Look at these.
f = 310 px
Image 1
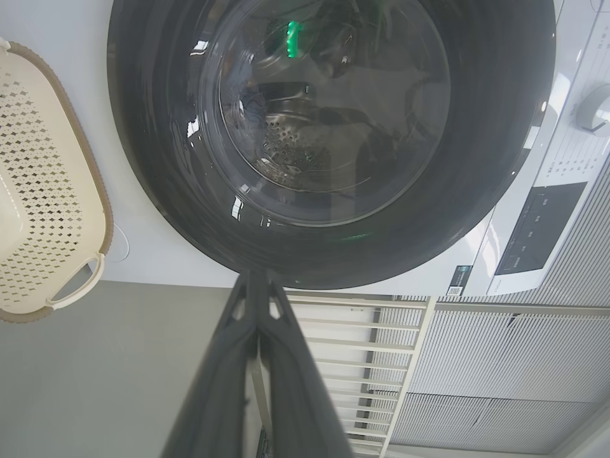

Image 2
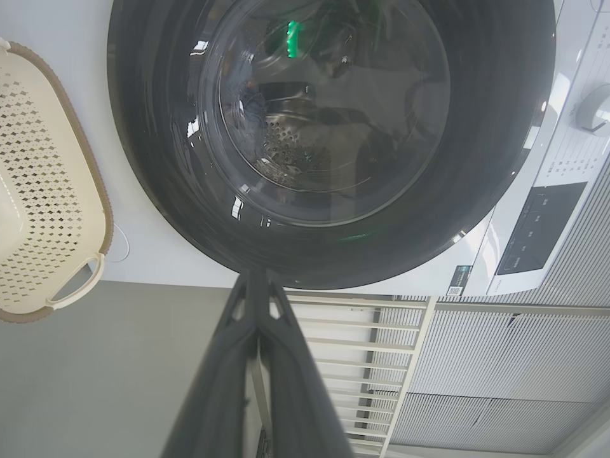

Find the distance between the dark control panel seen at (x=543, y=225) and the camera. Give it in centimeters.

45.2

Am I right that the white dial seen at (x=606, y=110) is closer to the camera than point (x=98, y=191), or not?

yes

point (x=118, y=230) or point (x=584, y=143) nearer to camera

point (x=584, y=143)

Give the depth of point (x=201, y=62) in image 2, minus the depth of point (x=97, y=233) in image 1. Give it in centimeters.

-8.6

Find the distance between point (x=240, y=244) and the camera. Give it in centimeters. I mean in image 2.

42.5

